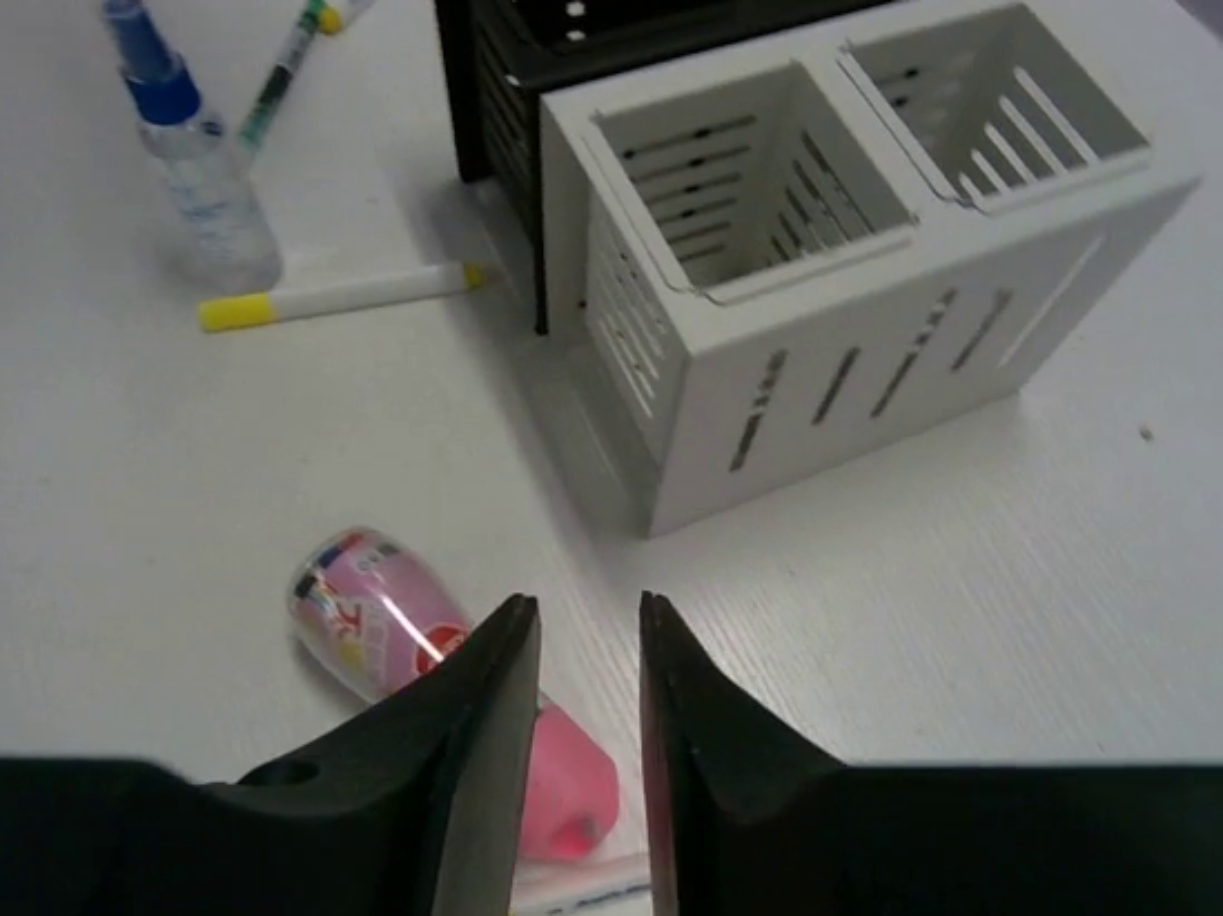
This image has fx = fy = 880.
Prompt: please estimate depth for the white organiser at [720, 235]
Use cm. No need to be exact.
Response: about 35 centimetres

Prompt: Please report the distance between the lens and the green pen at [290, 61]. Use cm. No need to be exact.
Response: about 45 centimetres

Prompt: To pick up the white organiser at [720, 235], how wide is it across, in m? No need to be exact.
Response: about 0.16 metres

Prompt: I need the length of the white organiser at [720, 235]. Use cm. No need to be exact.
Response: about 23 centimetres

